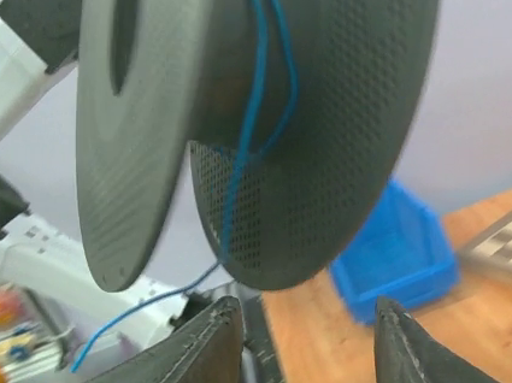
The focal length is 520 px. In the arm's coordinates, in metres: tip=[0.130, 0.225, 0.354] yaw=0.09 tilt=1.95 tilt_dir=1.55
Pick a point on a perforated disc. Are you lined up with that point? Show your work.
Perforated disc: at (146, 16)
Spot straight below the gripper: (302, 310)
Error right in the image: about -0.024 m
Error up in the image: about 0.041 m
Image right, in the arm's axes = (cos(yaw), sin(yaw)) = (cos(0.09), sin(0.09)) = (0.996, 0.090)
Image up, in the arm's axes = (-sin(yaw), cos(yaw)) = (-0.090, 0.996)
Move = error right * image right + error up * image up = -0.024 * (0.996, 0.090) + 0.041 * (-0.090, 0.996) = (-0.028, 0.039) m
Target = tip + move = (0.130, 0.225) + (-0.028, 0.039) = (0.102, 0.264) m
Distance to move = sqrt((-0.028)^2 + 0.039^2) = 0.048 m
Lined up (within 0.02 m)? 0.048 >= 0.02, so no
